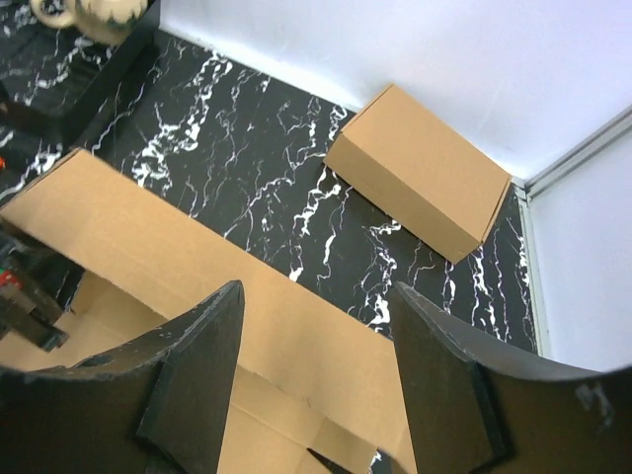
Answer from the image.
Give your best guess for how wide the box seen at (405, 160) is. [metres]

Around 0.259 metres.

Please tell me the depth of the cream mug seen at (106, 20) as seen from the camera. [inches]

Around 19.2 inches.

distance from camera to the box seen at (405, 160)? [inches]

Around 22.4 inches.

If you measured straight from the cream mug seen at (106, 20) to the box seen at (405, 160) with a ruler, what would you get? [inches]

Around 17.3 inches.

